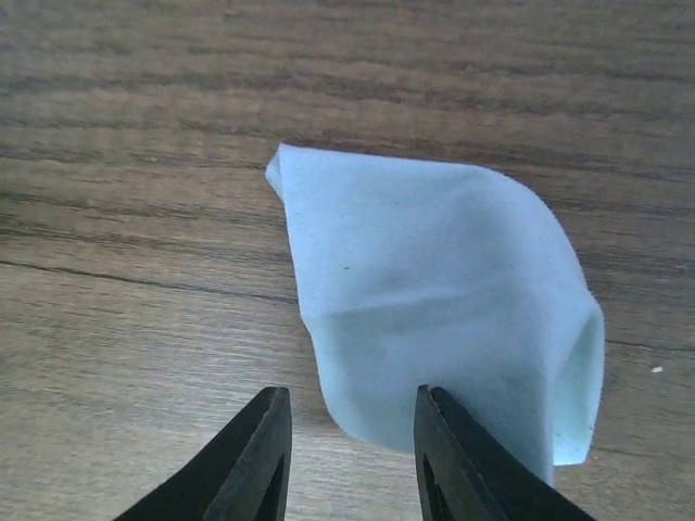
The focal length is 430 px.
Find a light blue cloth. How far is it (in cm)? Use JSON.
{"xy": [440, 277], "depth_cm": 10.4}
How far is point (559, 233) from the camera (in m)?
0.102
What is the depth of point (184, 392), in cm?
12.6
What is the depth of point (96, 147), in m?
0.122
